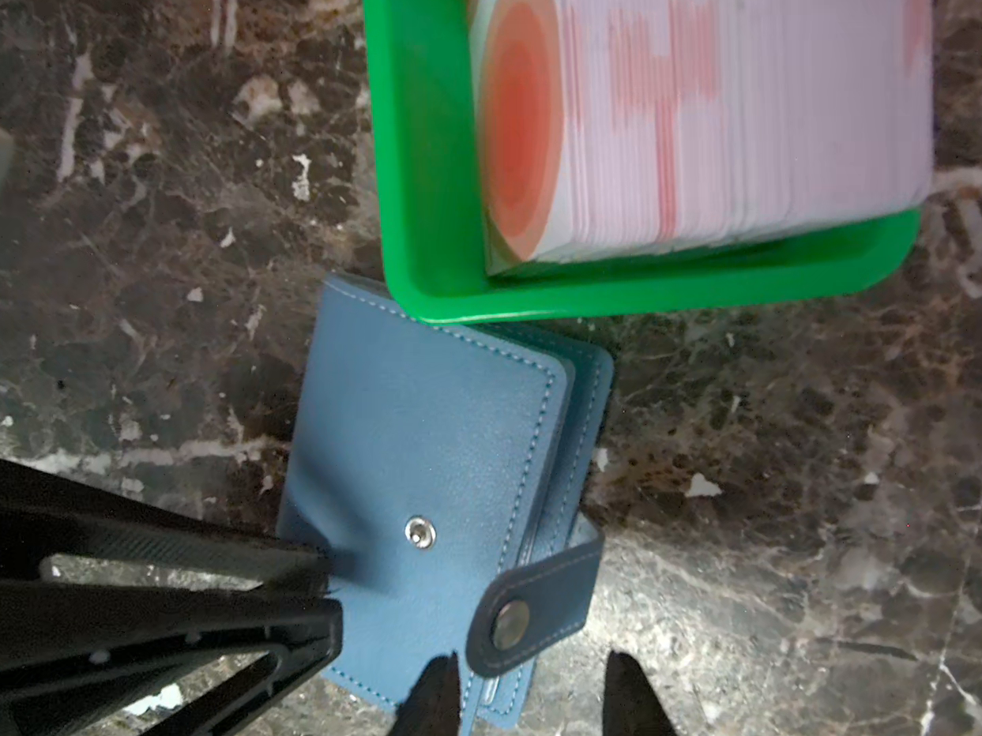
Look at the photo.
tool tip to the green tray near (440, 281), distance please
around 7.5 cm

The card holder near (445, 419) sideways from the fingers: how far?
left by 2.1 cm

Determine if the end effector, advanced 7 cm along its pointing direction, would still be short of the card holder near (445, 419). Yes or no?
no

